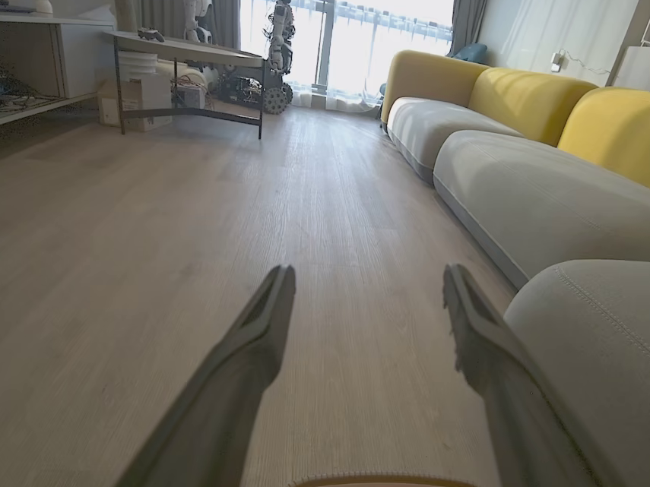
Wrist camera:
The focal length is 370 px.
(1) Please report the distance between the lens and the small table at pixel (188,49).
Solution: 1.945 metres.
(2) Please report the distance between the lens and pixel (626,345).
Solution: 0.415 metres.
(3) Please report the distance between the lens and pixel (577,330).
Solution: 0.484 metres.
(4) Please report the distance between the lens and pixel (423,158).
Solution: 1.903 metres.
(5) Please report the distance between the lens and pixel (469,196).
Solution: 1.365 metres.
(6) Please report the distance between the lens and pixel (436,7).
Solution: 3.523 metres.
